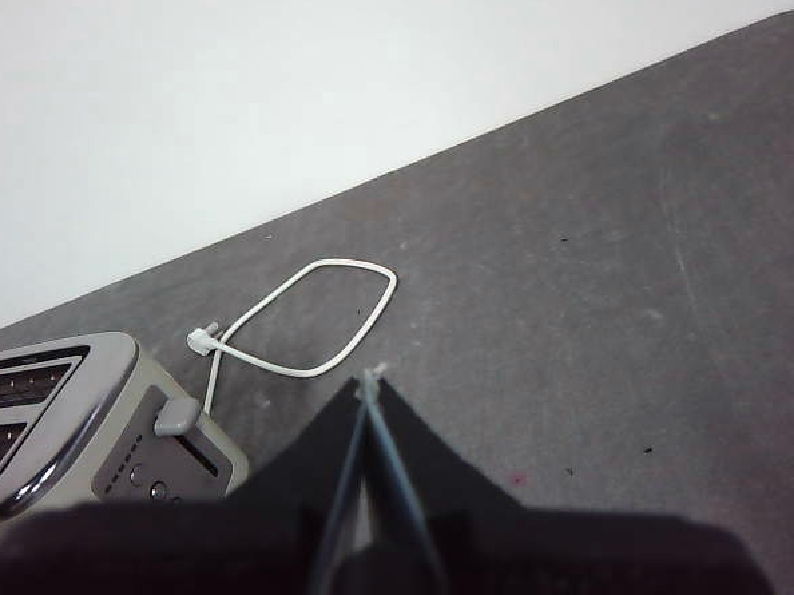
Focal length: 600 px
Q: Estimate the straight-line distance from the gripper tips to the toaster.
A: 329 mm
